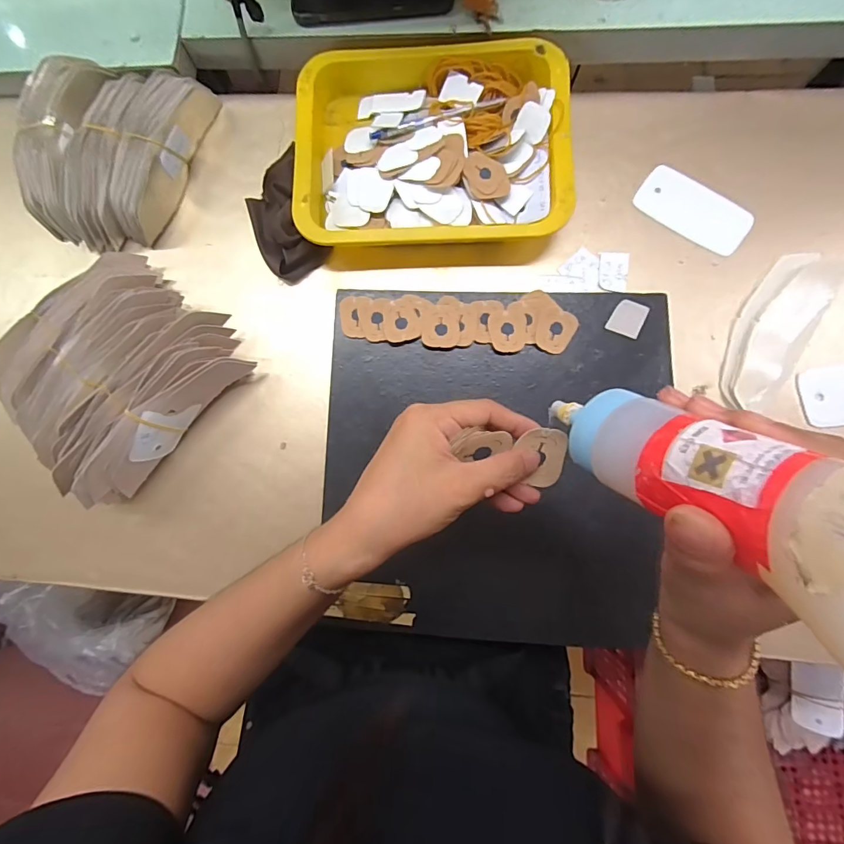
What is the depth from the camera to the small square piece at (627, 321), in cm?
38.7
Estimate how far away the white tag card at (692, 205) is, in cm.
41.9
